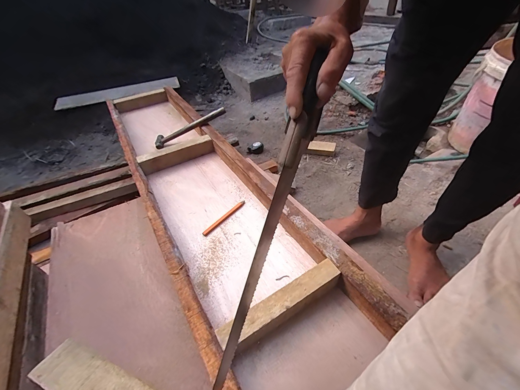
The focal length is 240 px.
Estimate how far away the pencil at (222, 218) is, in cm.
63.6
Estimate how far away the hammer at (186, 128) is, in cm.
91.2
